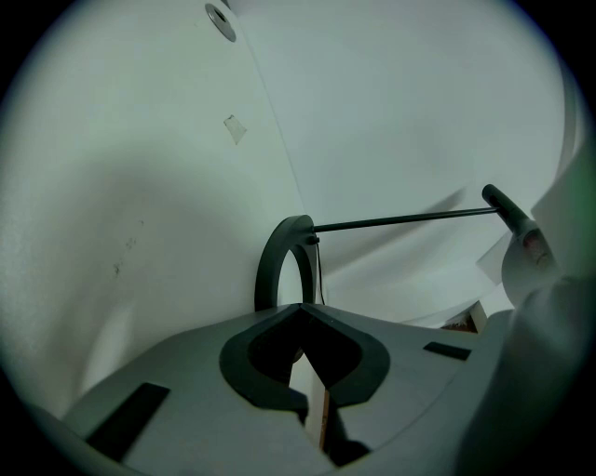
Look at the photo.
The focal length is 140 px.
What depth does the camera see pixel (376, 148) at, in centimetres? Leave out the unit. 19
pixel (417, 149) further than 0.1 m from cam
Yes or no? yes
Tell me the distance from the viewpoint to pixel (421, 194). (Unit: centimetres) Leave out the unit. 23
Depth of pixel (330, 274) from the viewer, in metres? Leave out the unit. 0.41
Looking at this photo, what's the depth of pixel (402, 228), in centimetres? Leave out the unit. 28
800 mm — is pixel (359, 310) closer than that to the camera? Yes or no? yes
